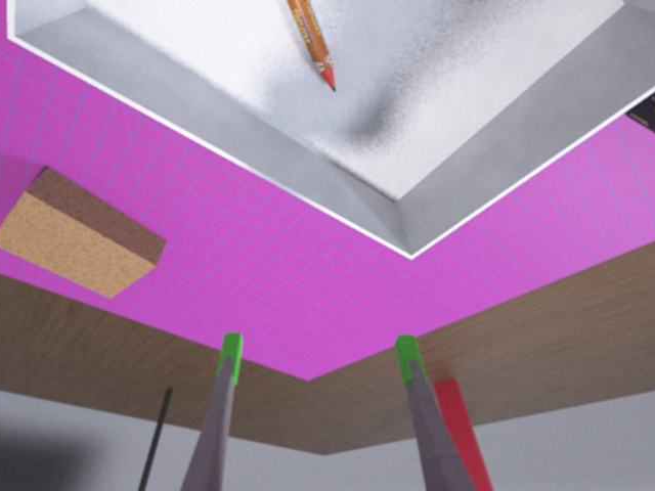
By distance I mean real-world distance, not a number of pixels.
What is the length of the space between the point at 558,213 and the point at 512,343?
2.473 meters

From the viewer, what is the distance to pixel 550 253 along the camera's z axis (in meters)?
0.388

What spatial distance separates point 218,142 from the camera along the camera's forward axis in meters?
0.187

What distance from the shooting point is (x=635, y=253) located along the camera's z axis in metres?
1.736

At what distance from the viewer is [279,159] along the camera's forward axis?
0.223 meters

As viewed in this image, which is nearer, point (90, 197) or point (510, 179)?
point (510, 179)

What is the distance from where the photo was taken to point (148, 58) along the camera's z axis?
0.192m

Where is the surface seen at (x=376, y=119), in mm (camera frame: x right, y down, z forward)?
(36, -100, 250)

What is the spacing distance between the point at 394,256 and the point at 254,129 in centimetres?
22.3

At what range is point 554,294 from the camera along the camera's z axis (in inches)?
77.83

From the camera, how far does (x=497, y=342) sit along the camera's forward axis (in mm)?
2411

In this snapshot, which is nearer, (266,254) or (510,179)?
(510,179)

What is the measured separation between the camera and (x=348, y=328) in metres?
0.498

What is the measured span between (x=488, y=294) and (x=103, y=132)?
0.476m

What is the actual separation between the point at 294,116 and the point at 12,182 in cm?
27.8

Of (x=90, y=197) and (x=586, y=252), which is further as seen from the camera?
(x=586, y=252)

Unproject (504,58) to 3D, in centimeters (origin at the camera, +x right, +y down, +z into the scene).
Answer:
(11.8, -12.8, 22.7)
